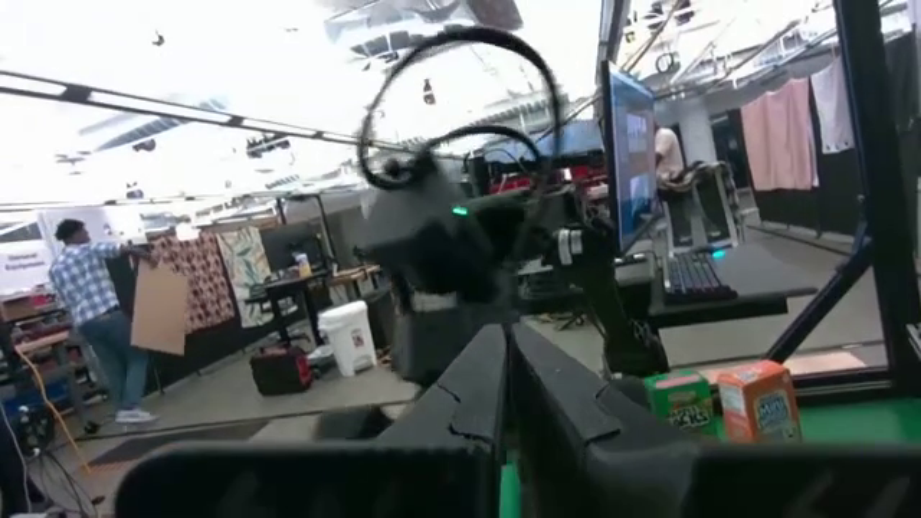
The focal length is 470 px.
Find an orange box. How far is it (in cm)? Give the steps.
Pixel: (756, 386)
Endpoints: (723, 410), (795, 398)
Size in the image = √((795 - 723)² + (410 - 398)²) = 73 px
True size ≈ 8.5 cm
Depth = focal length × true size / size in the image = 470 × 8.5 / 73 = 54.7 cm
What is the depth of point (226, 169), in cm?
538.4
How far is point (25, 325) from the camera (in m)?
4.240
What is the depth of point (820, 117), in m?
4.056
